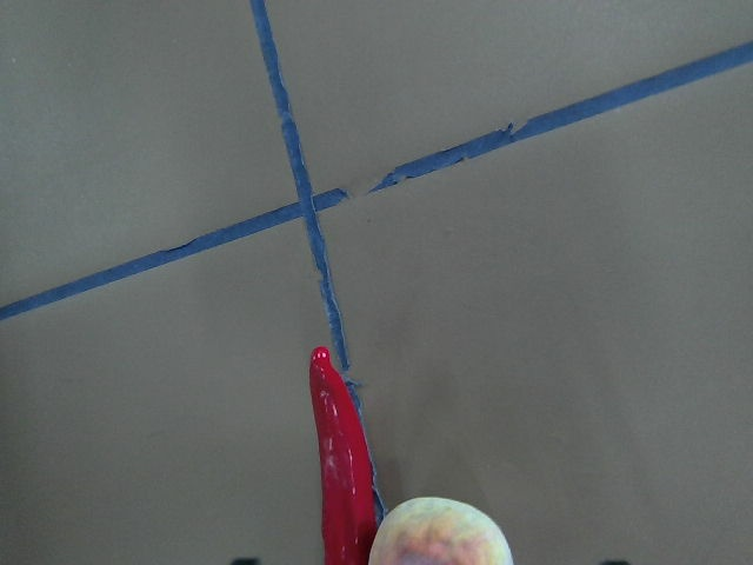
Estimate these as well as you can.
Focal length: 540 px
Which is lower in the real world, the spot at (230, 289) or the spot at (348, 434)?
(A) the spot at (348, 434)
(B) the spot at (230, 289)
B

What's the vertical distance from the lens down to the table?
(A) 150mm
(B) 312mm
B

